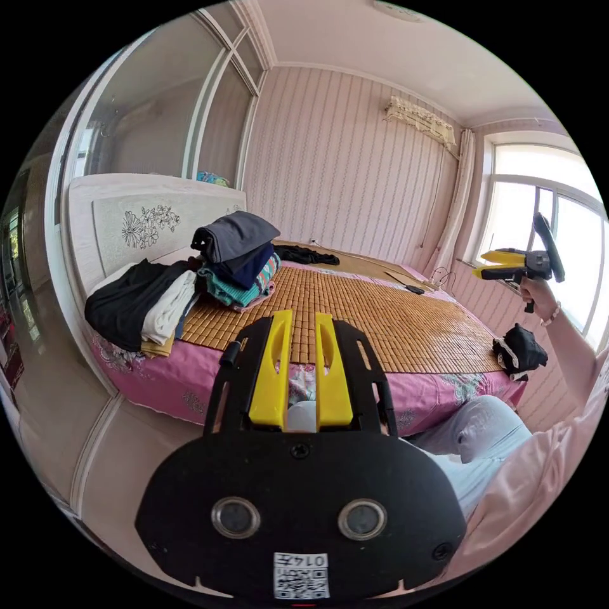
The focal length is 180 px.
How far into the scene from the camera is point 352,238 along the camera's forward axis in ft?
6.980

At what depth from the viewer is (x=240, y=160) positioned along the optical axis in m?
1.544

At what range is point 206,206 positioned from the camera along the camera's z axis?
1.081 meters

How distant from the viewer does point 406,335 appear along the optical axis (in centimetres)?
71.1

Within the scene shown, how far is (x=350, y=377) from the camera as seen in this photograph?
3.00 inches

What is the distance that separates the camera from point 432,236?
6.639ft

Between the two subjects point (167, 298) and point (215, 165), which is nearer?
point (167, 298)

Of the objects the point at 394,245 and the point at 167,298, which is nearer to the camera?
the point at 167,298

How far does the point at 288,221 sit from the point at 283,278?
1.365m

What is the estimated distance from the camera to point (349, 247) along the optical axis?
85.99 inches

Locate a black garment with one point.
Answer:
(124, 302)

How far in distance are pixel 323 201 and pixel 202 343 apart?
206.3 centimetres

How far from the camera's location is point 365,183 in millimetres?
1756

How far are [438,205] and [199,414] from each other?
122.25 inches

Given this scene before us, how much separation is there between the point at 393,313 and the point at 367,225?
162.1cm

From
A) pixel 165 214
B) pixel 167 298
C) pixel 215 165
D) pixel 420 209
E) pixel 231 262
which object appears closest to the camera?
pixel 167 298

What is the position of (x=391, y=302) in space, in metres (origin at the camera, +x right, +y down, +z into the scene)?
(0.506, -0.046, 0.989)

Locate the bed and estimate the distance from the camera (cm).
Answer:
(355, 305), 88.0 cm

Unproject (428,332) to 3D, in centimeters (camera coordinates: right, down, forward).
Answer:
(61.0, 10.7, 76.7)
